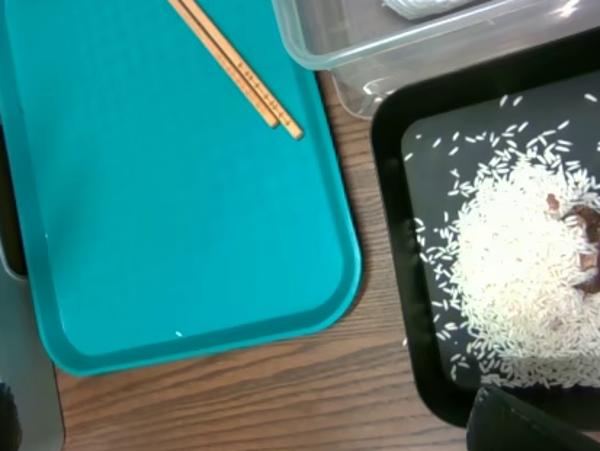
**Question:** The teal tray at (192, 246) sits on which side of the fingers, left or right? Tell me briefly.
**Answer:** Left, no doubt.

**Question:** Distance from the jaw tips to the teal tray along the approach axis? (Unit: centimetres) Tell me briefly.
**Answer:** Estimated 26.2 cm.

